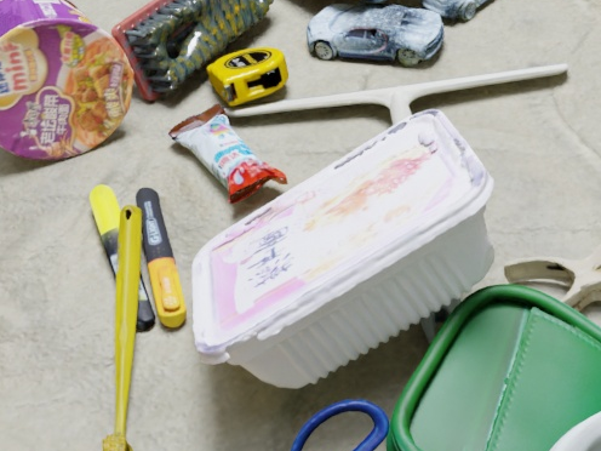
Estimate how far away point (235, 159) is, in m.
0.74
